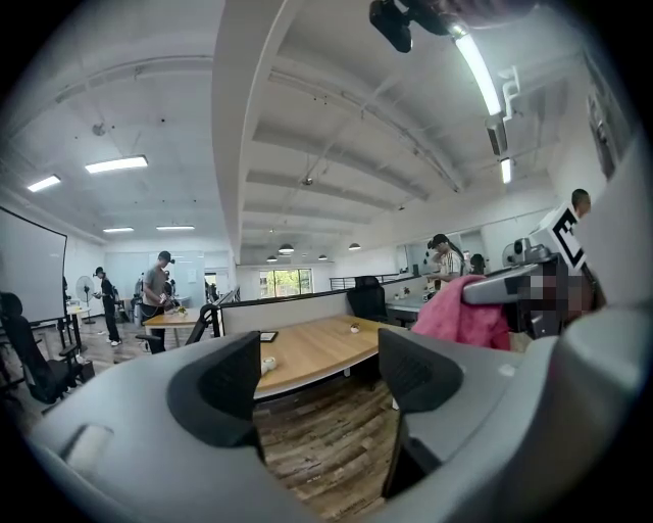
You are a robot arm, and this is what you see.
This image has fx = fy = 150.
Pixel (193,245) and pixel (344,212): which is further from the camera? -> Pixel (344,212).
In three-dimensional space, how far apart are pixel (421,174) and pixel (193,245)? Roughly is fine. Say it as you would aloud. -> Seven hundred fifty-nine centimetres.
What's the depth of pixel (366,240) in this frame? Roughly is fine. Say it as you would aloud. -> Six hundred seventy centimetres.
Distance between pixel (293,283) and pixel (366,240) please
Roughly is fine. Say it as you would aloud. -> Three hundred sixty-eight centimetres.
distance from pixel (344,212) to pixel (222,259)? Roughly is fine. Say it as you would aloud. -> Five hundred one centimetres.
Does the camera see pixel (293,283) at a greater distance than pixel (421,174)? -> Yep.
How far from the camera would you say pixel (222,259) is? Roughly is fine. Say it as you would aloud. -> Five hundred ten centimetres.
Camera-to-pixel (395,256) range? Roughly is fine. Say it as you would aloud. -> Five hundred seventy-four centimetres.
